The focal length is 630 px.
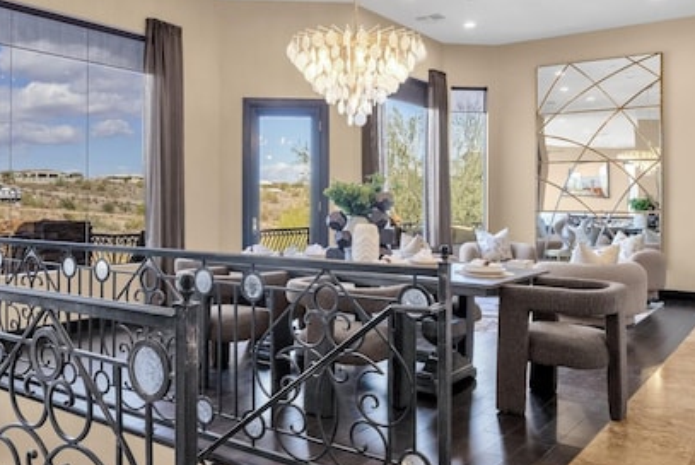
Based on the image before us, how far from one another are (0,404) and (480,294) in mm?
3492

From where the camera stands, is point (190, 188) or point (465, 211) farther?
point (465, 211)

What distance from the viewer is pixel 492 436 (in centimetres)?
370

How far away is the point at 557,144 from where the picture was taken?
385 inches

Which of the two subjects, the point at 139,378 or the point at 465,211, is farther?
the point at 465,211

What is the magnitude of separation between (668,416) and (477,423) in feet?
3.95

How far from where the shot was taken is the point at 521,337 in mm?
4015

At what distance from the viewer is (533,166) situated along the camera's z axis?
32.7ft

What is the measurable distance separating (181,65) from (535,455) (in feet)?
17.2

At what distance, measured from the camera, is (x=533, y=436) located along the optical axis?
12.3 ft

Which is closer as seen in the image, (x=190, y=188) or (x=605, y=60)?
(x=190, y=188)

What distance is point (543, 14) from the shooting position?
27.8ft

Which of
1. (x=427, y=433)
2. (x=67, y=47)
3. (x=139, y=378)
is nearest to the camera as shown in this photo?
(x=139, y=378)

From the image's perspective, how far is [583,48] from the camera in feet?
31.3

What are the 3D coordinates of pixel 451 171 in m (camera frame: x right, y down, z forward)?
(1.61, -0.96, 10.15)

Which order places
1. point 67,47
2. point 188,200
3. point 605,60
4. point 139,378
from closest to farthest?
point 139,378 < point 67,47 < point 188,200 < point 605,60

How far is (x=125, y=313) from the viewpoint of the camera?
5.34 feet

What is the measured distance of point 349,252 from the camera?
4.46 metres

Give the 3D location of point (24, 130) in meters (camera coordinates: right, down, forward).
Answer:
(-3.02, -0.95, 5.56)

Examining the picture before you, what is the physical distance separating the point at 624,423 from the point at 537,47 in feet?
23.5

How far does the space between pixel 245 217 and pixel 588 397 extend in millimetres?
4268

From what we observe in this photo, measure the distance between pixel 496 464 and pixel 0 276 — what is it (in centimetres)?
408

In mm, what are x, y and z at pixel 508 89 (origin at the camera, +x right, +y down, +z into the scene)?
(2470, -2237, 10122)
